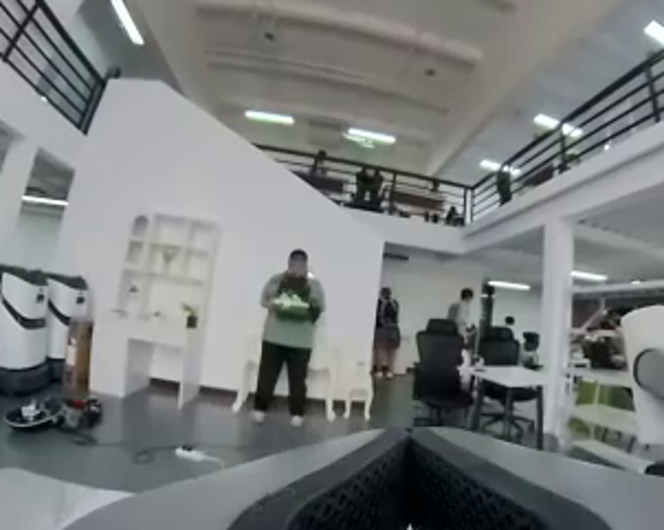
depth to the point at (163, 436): 238 cm
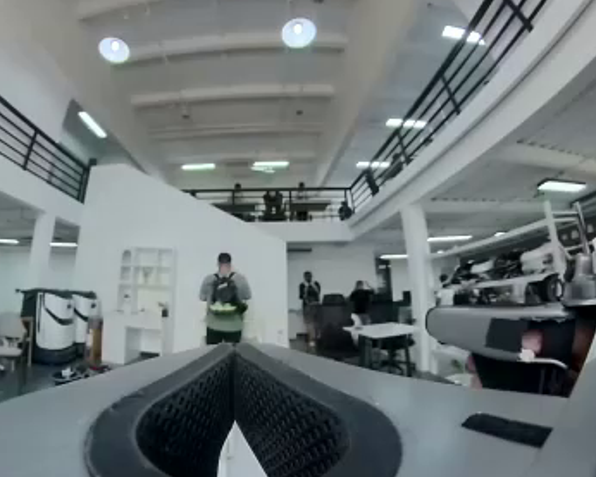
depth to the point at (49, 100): 290 cm
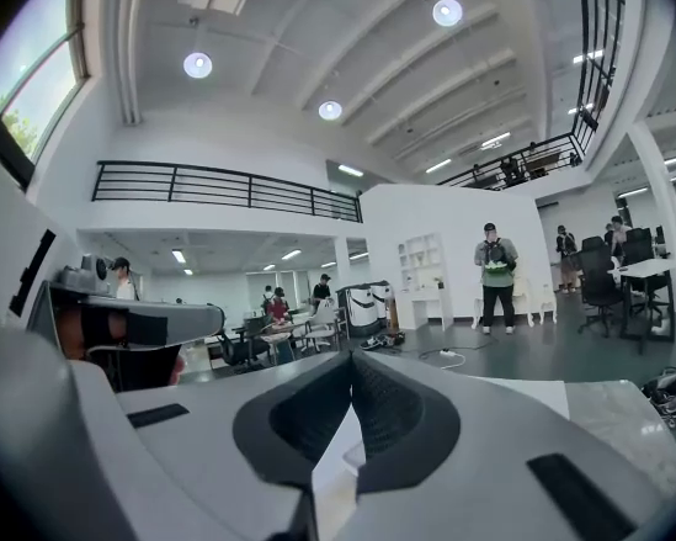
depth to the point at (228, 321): 696 cm
